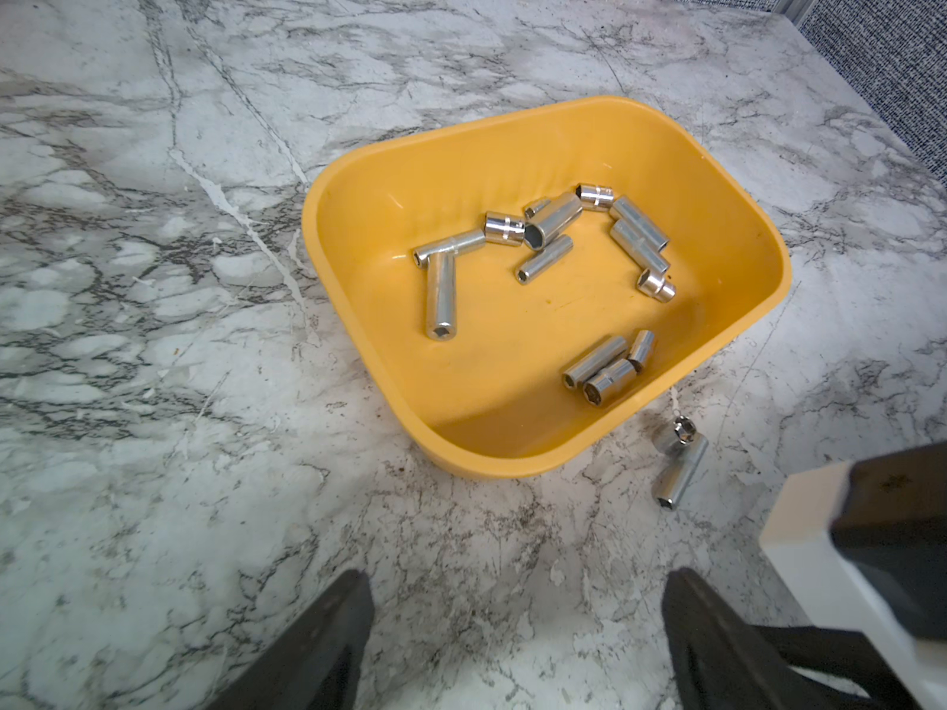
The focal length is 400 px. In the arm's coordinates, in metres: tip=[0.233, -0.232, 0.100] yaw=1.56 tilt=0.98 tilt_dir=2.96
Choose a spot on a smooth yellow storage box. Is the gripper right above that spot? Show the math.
Smooth yellow storage box: at (477, 395)
Spot straight below the gripper: (459, 586)
Error right in the image ~ 0.004 m
Error up in the image ~ 0.083 m
Image right, in the arm's axes = (cos(yaw), sin(yaw)) = (cos(1.56), sin(1.56)) = (0.011, 1.000)
Image up, in the arm's axes = (-sin(yaw), cos(yaw)) = (-1.000, 0.011)
Move = error right * image right + error up * image up = 0.004 * (0.011, 1.000) + 0.083 * (-1.000, 0.011) = (-0.083, 0.005) m
Goal = tip + move = (0.233, -0.232) + (-0.083, 0.005) = (0.150, -0.227) m
Length of the move = sqrt((-0.083)**2 + 0.005**2) = 0.083 m
Lined up (within 0.02 m)? 0.083 >= 0.02, so no
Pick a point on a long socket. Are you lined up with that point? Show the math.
Long socket: at (611, 346)
Spot straight below the gripper: (459, 586)
Error right in the image ~ 0.080 m
Error up in the image ~ 0.116 m
Image right, in the arm's axes = (cos(yaw), sin(yaw)) = (cos(1.56), sin(1.56)) = (0.011, 1.000)
Image up, in the arm's axes = (-sin(yaw), cos(yaw)) = (-1.000, 0.011)
Move = error right * image right + error up * image up = 0.080 * (0.011, 1.000) + 0.116 * (-1.000, 0.011) = (-0.115, 0.081) m
Goal = tip + move = (0.233, -0.232) + (-0.115, 0.081) = (0.118, -0.151) m
Length of the move = sqrt((-0.115)**2 + 0.081**2) = 0.141 m
Lined up (within 0.02 m)? 0.141 >= 0.02, so no
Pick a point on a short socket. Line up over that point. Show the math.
Short socket: at (607, 383)
Spot straight below the gripper: (459, 586)
Error right in the image ~ 0.072 m
Error up in the image ~ 0.092 m
Image right, in the arm's axes = (cos(yaw), sin(yaw)) = (cos(1.56), sin(1.56)) = (0.011, 1.000)
Image up, in the arm's axes = (-sin(yaw), cos(yaw)) = (-1.000, 0.011)
Move = error right * image right + error up * image up = 0.072 * (0.011, 1.000) + 0.092 * (-1.000, 0.011) = (-0.091, 0.073) m
Goal = tip + move = (0.233, -0.232) + (-0.091, 0.073) = (0.142, -0.159) m
Length of the move = sqrt((-0.091)**2 + 0.073**2) = 0.117 m
Lined up already (within 0.02 m)? 0.117 >= 0.02, so no
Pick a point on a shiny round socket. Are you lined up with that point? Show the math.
Shiny round socket: at (505, 228)
Spot straight below the gripper: (459, 586)
Error right in the image ~ 0.014 m
Error up in the image ~ 0.181 m
Image right, in the arm's axes = (cos(yaw), sin(yaw)) = (cos(1.56), sin(1.56)) = (0.011, 1.000)
Image up, in the arm's axes = (-sin(yaw), cos(yaw)) = (-1.000, 0.011)
Move = error right * image right + error up * image up = 0.014 * (0.011, 1.000) + 0.181 * (-1.000, 0.011) = (-0.181, 0.016) m
Goal = tip + move = (0.233, -0.232) + (-0.181, 0.016) = (0.052, -0.216) m
Length of the move = sqrt((-0.181)**2 + 0.016**2) = 0.182 m
Lined up (within 0.02 m)? 0.182 >= 0.02, so no
